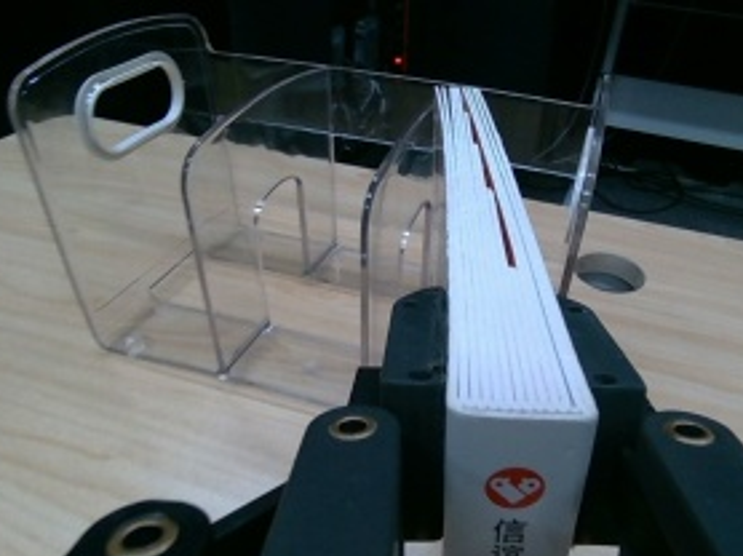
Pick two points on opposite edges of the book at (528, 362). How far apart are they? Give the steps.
True size ≈ 1.7 cm
Endpoints: (447, 364), (578, 362)
Apparent size = √((578 − 447)² + (364 − 362)²) = 131 px
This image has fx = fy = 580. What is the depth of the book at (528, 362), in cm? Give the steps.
Depth = focal length × true size ÷ apparent size = 580 × 1.7 ÷ 131 = 7.5 cm
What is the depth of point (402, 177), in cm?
25.3
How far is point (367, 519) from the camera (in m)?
0.058
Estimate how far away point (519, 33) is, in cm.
162.5
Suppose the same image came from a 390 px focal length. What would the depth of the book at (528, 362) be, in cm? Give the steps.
Depth = focal length × true size ÷ apparent size = 390 × 1.7 ÷ 131 = 5.1 cm
